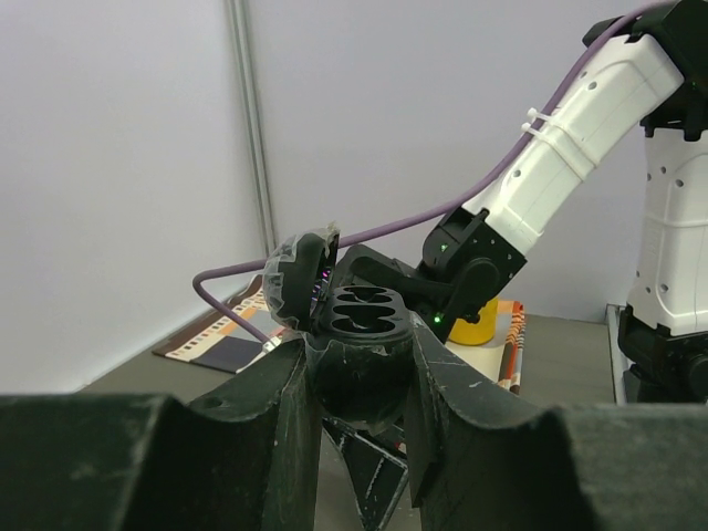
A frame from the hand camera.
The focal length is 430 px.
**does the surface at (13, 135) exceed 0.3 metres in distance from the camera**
yes

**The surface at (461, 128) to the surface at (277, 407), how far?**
0.79 metres

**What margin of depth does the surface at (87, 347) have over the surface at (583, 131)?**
0.35 metres

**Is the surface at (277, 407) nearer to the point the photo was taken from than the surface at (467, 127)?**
yes

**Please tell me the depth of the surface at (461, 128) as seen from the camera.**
0.78 metres

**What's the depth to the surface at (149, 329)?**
0.79 metres

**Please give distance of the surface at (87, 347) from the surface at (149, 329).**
0.12 metres

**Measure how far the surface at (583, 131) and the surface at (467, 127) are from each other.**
0.47 metres

